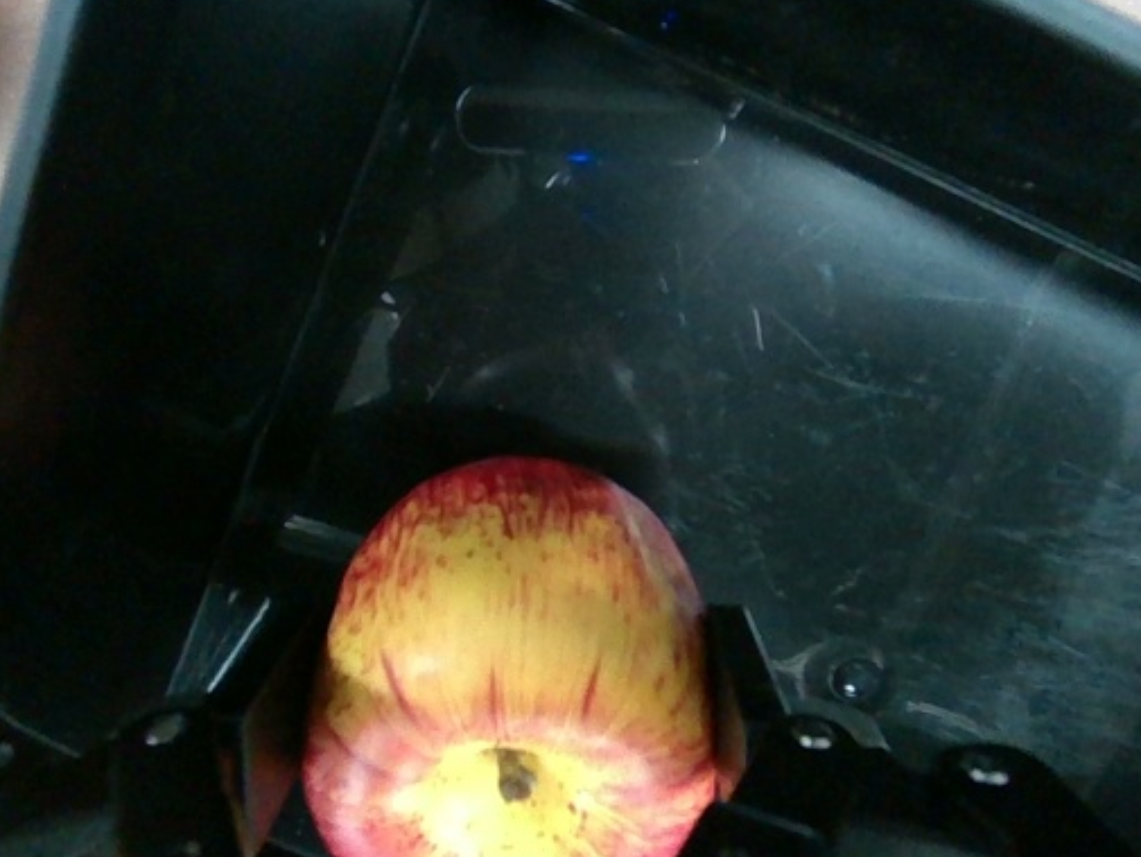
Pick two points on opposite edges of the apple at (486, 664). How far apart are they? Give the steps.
Real span ~ 5.8 cm
Edge pixels: (321, 664), (706, 664)
Span in pixels = 706 - 321 = 385 px
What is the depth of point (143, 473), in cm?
14.4
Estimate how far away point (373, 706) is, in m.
0.12
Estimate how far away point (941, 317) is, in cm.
18.3
